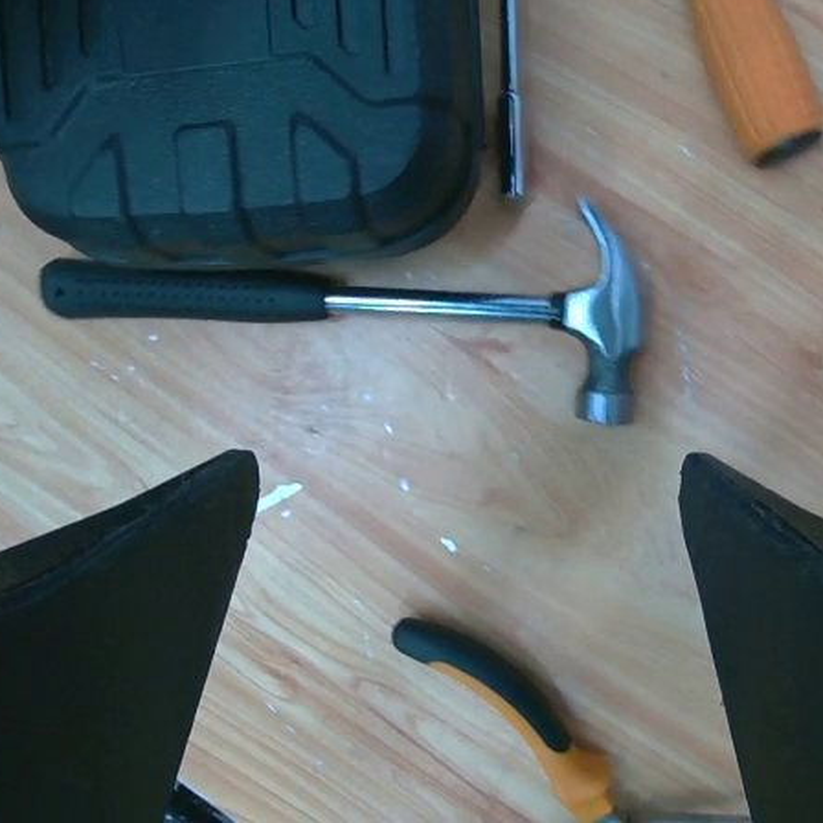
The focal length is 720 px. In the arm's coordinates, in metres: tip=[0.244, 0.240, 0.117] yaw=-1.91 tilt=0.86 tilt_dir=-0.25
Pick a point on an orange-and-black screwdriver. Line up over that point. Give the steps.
Orange-and-black screwdriver: at (755, 65)
Spot straight below the gripper: (506, 430)
Error right in the picture ≈ 0.077 m
Error up in the picture ≈ 0.114 m
Picture right, in the arm's axes = (cos(yaw), sin(yaw)) = (cos(-1.91), sin(-1.91)) = (-0.333, -0.943)
Picture up, in the arm's axes = (-sin(yaw), cos(yaw)) = (0.943, -0.333)
Move = error right × picture right + error up × picture up = 0.077 × (-0.333, -0.943) + 0.114 × (0.943, -0.333) = (0.082, -0.111) m
New position = tip + move = (0.244, 0.240) + (0.082, -0.111) = (0.326, 0.129) m
Distance to move = √(0.082² + (-0.111)²) = 0.138 m
Lined up before the move (within 0.02 m)? 0.138 ≥ 0.02, so no
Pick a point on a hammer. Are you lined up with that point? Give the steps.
Hammer: at (601, 313)
Spot straight below the gripper: (506, 430)
Error right in the picture ≈ 0.032 m
Error up in the picture ≈ 0.040 m
Picture right, in the arm's axes = (cos(yaw), sin(yaw)) = (cos(-1.91), sin(-1.91)) = (-0.333, -0.943)
Picture up, in the arm's axes = (-sin(yaw), cos(yaw)) = (0.943, -0.333)
Move = error right × picture right + error up × picture up = 0.032 × (-0.333, -0.943) + 0.040 × (0.943, -0.333) = (0.027, -0.043) m
New position = tip + move = (0.244, 0.240) + (0.027, -0.043) = (0.271, 0.197) m
Distance to move = √(0.027² + (-0.043)²) = 0.051 m
Lined up (within 0.02 m)? 0.051 ≥ 0.02, so no
